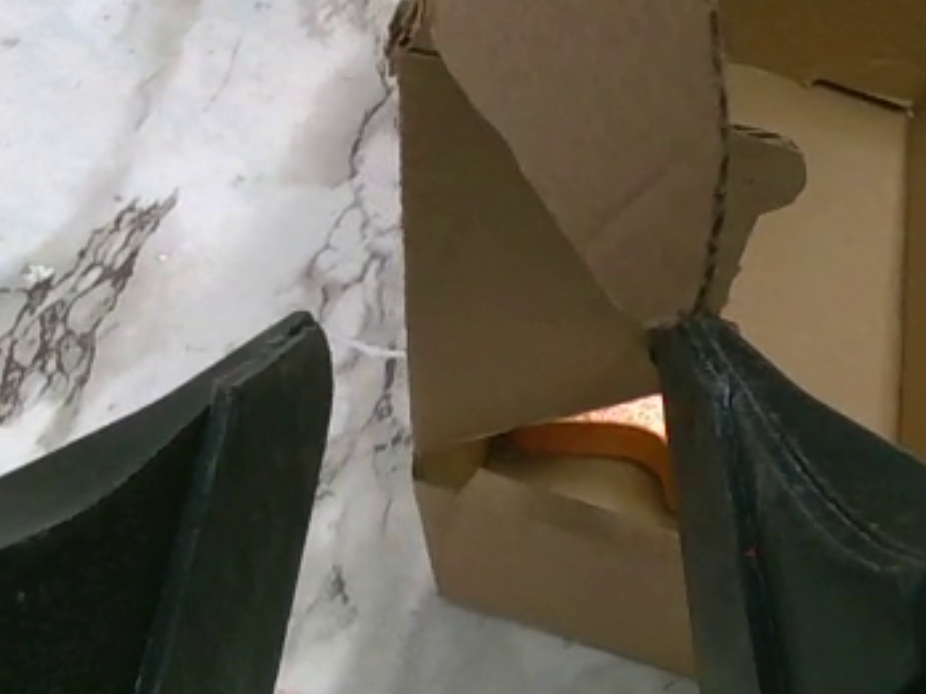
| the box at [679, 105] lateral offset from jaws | Right by 2.1 cm. |
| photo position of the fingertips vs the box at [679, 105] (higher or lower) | Lower. |
